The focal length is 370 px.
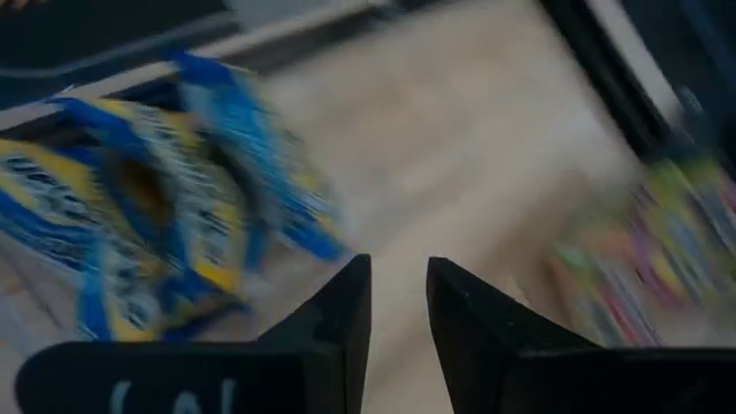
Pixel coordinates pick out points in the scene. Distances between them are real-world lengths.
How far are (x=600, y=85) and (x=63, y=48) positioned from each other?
554 mm

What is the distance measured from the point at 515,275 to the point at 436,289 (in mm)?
293

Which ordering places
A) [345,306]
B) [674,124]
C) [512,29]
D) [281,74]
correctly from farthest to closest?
1. [674,124]
2. [512,29]
3. [281,74]
4. [345,306]

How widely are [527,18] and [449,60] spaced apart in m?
0.153

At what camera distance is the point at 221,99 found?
17.8 cm

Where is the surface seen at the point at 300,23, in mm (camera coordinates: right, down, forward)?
(-57, -153, 304)

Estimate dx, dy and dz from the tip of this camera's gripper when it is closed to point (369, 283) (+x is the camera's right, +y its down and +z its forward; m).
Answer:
(-0.010, -0.001, -0.016)

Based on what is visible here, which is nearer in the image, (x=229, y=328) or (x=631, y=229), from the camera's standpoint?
(x=229, y=328)

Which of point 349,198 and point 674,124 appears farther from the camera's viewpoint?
point 674,124

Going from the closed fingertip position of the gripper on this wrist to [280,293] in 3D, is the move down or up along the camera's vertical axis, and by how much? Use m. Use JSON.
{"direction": "down", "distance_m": 0.039}

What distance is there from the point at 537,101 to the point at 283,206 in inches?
14.09

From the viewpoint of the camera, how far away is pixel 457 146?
0.359 meters

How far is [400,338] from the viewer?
11.50 inches

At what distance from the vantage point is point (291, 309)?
0.856ft

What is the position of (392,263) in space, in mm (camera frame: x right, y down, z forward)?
(18, 43, 303)

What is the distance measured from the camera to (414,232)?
0.318 m

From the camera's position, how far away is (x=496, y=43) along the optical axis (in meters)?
0.416

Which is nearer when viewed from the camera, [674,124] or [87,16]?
[87,16]

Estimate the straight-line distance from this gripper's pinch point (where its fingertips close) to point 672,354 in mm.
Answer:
77

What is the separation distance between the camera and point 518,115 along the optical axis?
40.4 centimetres

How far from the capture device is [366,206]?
302 mm

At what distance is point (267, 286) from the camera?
25.8cm

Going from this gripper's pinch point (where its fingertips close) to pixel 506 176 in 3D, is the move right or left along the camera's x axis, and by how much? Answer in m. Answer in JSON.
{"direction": "right", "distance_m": 0.128}

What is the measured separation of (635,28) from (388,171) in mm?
476

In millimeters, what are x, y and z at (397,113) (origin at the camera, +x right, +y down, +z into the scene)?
(24, -88, 334)

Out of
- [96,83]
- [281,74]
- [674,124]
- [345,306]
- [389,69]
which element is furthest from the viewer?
[674,124]

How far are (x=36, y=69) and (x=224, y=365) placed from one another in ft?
0.929
